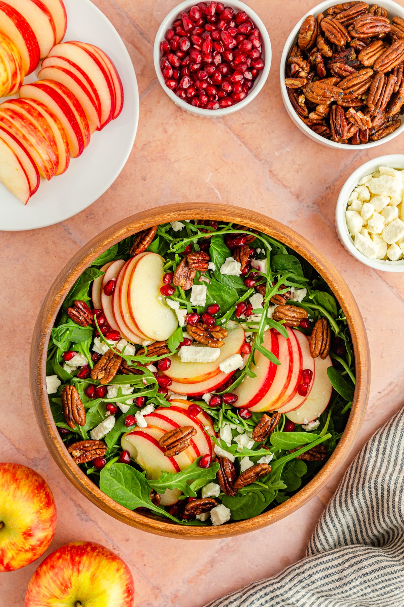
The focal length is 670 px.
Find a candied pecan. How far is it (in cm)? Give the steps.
Pixel: (72, 407)
Edges: (67, 385), (75, 427)
Span in pixels = sqrt((75 - 67)^2 + (427 - 385)^2) = 43 px
Actual span: about 3.1 cm
Distance from the camera = focal length * actual span / span in pixels = 670 * 3.1 / 43 = 48.3 cm
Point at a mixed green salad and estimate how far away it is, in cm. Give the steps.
Pixel: (223, 411)
Edges: (46, 380), (352, 365)
Span in pixels = sqrt((352 - 46)^2 + (380 - 365)^2) = 306 px
Actual span: about 23.1 cm
Distance from the camera = focal length * actual span / span in pixels = 670 * 23.1 / 306 = 50.6 cm
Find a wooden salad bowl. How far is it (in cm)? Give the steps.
Pixel: (136, 227)
Edges: (30, 382), (366, 343)
Span in pixels = sqrt((366 - 30)^2 + (382 - 343)^2) = 338 px
Actual span: about 24.0 cm
Distance from the camera = focal length * actual span / span in pixels = 670 * 24.0 / 338 = 47.6 cm
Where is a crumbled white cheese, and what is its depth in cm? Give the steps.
Pixel: (199, 354)
Edges: (178, 353), (220, 354)
Span in pixels = sqrt((220 - 178)^2 + (354 - 353)^2) = 42 px
Actual span: about 3.1 cm
Distance from the camera = focal length * actual span / span in pixels = 670 * 3.1 / 42 = 49.5 cm
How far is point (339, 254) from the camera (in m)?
0.562
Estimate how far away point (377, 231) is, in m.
0.523
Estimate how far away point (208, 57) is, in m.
0.514
